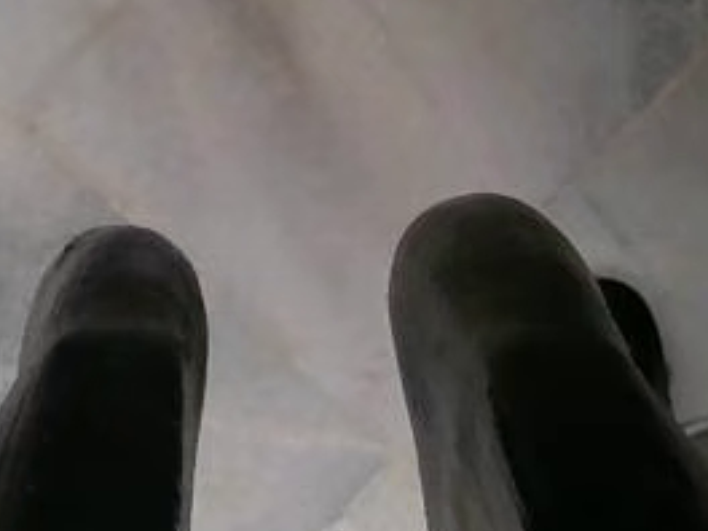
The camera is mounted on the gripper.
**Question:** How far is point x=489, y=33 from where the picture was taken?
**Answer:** Around 26.8 in

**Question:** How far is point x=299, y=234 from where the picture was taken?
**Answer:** Around 27.3 in

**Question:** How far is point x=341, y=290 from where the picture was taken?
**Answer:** Around 27.3 in

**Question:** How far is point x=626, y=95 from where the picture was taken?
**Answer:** Around 26.6 in

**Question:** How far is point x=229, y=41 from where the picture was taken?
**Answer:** Around 27.3 in

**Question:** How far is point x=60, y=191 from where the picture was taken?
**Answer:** Around 27.7 in

